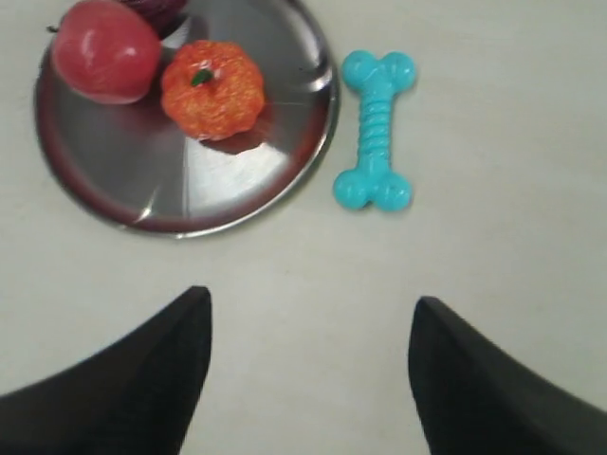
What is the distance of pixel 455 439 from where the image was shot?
90 millimetres

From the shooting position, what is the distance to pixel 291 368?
35.6 centimetres

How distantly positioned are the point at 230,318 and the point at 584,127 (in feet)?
1.055

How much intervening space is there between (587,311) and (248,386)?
0.842 feet

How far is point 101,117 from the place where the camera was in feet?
1.366

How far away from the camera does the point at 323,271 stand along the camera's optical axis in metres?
0.371

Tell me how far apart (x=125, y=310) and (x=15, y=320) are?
0.093 m

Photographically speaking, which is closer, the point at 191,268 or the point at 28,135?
the point at 191,268

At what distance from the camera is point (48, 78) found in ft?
1.375

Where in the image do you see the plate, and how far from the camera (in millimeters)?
[122,191], 399 millimeters

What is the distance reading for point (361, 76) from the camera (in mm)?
382

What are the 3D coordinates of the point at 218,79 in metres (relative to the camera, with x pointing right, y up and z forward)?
(-0.064, 0.099, 0.359)

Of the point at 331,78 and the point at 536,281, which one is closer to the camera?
the point at 536,281

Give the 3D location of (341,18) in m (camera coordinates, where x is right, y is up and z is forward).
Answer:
(0.036, 0.172, 0.425)

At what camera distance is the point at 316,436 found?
1.126 feet

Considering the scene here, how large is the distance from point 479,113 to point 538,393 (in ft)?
1.152

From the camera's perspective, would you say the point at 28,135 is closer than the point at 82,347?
No

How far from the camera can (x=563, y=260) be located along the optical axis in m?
0.356

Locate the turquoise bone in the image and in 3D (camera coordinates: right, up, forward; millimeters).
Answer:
[375,128], at (58, 64, 372)
